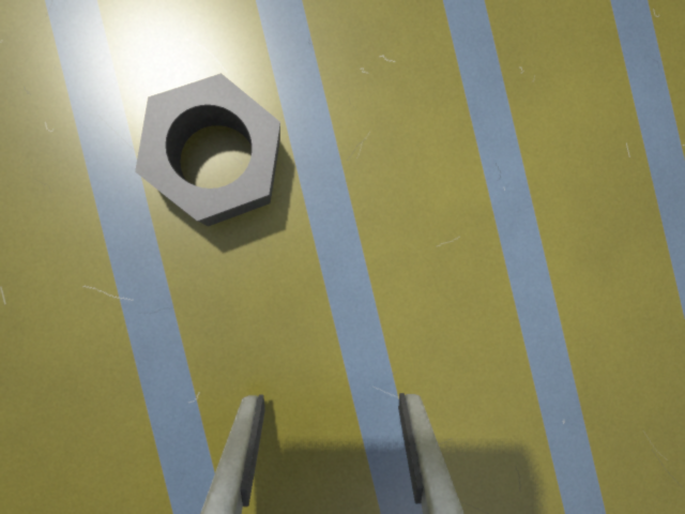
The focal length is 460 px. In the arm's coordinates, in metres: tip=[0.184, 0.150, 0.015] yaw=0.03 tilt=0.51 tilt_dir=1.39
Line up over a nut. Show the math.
Nut: at (193, 116)
Going straight down, the gripper lands at: (328, 391)
Error right in the image ≈ -0.036 m
Error up in the image ≈ 0.075 m
Image right, in the arm's axes = (cos(yaw), sin(yaw)) = (cos(0.03), sin(0.03)) = (1.000, 0.030)
Image up, in the arm's axes = (-sin(yaw), cos(yaw)) = (-0.030, 1.000)
Move = error right × image right + error up × image up = -0.036 × (1.000, 0.030) + 0.075 × (-0.030, 1.000) = (-0.038, 0.074) m
Target = tip + move = (0.184, 0.150) + (-0.038, 0.074) = (0.146, 0.224) m
Length of the move = √((-0.038)² + 0.074²) = 0.083 m
Lined up before moving (within 0.02 m)? 0.083 ≥ 0.02, so no
